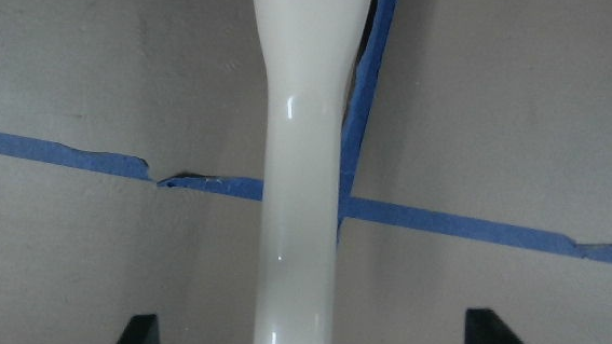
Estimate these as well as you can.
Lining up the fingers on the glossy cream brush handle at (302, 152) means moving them 0.003 m left and 0.056 m up.
